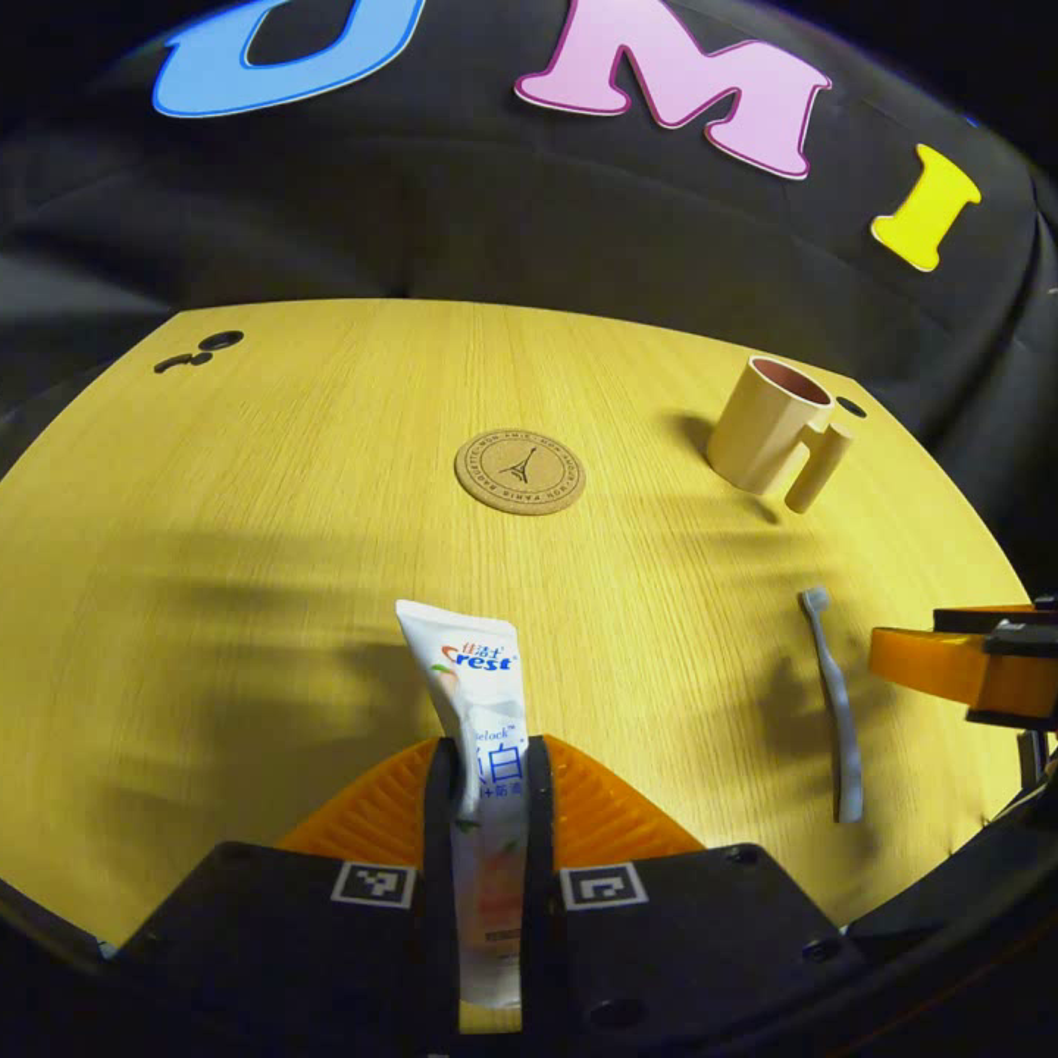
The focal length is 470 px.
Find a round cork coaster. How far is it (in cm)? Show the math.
Pixel: (517, 469)
Edge pixels: (454, 467), (583, 478)
Size in pixels = √((583 − 454)² + (478 − 467)²) = 129 px
Physical size ≈ 9.1 cm
Depth = focal length × physical size ÷ size in pixels = 470 × 9.1 ÷ 129 = 33.2 cm
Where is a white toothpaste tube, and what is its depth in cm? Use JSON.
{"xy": [475, 691], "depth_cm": 13.0}
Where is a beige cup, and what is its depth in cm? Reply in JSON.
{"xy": [764, 429], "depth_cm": 30.2}
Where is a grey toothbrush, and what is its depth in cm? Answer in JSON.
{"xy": [833, 698], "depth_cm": 22.5}
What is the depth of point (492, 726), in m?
0.125
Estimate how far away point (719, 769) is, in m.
0.199
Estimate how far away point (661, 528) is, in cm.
30.8
